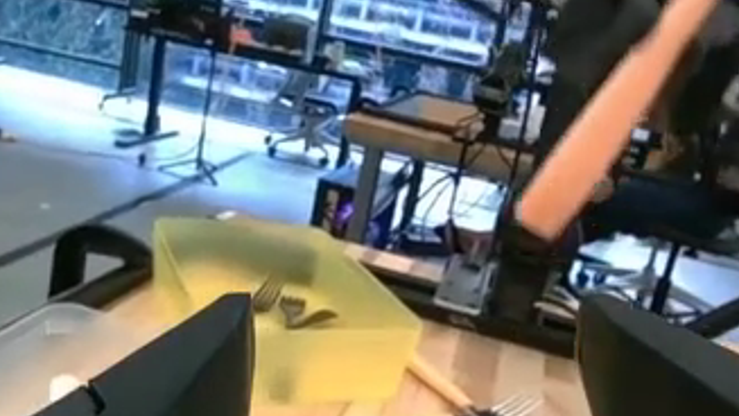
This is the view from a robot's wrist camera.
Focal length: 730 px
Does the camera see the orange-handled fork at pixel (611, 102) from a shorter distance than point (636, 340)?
No.
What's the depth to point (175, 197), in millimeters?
Approximately 3648 mm.
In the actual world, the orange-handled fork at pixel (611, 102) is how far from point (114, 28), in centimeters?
Approximately 513.5 cm.
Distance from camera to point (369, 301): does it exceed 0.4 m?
Yes.
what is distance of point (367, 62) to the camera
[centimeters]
Approximately 432.8 cm.
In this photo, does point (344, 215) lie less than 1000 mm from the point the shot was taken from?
No.
